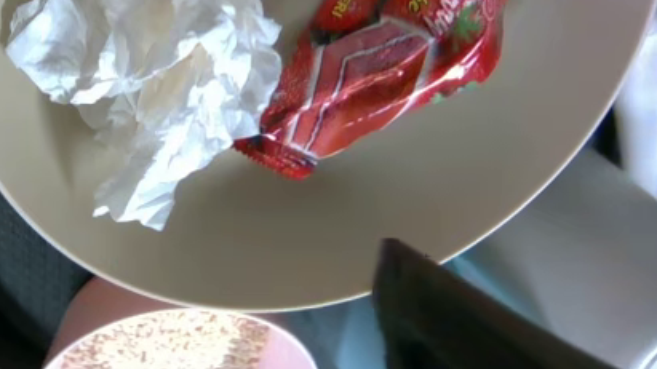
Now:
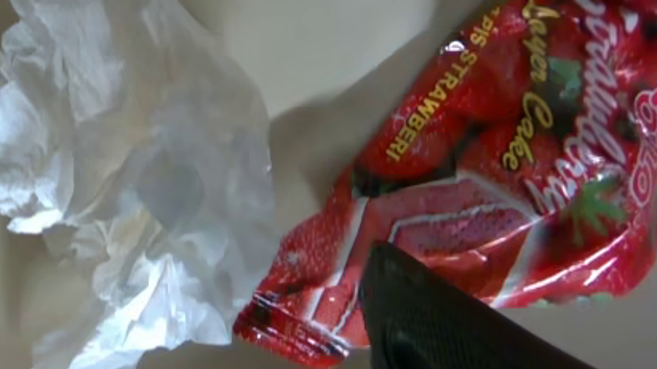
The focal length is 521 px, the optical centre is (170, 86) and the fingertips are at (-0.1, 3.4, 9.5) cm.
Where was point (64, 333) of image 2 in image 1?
[116, 179]
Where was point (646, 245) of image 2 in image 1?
[494, 45]
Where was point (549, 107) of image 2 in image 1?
out of view
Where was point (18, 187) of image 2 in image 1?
[67, 75]
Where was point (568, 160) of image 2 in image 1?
out of view
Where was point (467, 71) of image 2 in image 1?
out of view
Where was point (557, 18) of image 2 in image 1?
out of view
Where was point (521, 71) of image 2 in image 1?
out of view
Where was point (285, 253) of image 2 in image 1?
[273, 92]
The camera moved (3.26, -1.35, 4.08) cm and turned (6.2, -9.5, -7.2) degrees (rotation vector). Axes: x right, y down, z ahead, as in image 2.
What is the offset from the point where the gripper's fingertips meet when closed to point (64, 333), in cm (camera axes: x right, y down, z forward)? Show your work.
Match in image 1: (116, 179)
Lens distortion: small
Without the rotation = (116, 179) rotated by (-6.2, 9.5, 7.2) degrees = (187, 236)
Parallax in x = 187 − 64 = 123 px
Pixels from centre = 187 − 170 = 17 px
Depth = (focal length × move right − pixels from centre × move ahead) / parallax = (521 × 3.26 − 17 × 4.08) / 123 = (1698.46 − 69.36) / 123 = 1629.1 / 123 = 13.2 cm
Right of the camera = (x − centre x) × depth / focal length = (64 − 170) × 13.2 / 521 = -2.7 cm
Down from the camera = (y − centre y) × depth / focal length = (333 − 86) × 13.2 / 521 = 6.3 cm
From the fingertips = (right, down, depth) − fingertips = (-2.7, 6.3, 13.2) − (-0.1, 3.4, 9.5) = (-2.6, 2.9, 3.7) cm
Between the fingers? no
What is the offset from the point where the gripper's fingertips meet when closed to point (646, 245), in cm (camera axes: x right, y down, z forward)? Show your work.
Match in image 1: (494, 45)
Lens distortion: small
Without the rotation = (494, 45) rotated by (-6.2, 9.5, 7.2) degrees = (629, 152)
Parallax in y = 152 − 245 = -93 px
Pixels from centre = 152 − 86 = 66 px
Depth = (focal length × move down − pixels from centre × move ahead) / parallax = (521 × (-1.35) − 66 × 4.08) / (-93) = (-703.35 − 269.28) / (-93) = -972.63 / (-93) = 10.5 cm
Right of the camera = (x − centre x) × depth / focal length = (646 − 170) × 10.5 / 521 = 9.6 cm
Down from the camera = (y − centre y) × depth / focal length = (245 − 86) × 10.5 / 521 = 3.2 cm
From the fingertips = (right, down, depth) − fingertips = (9.6, 3.2, 10.5) − (-0.1, 3.4, 9.5) = (9.7, -0.2, 1.0) cm
Between the fingers? no
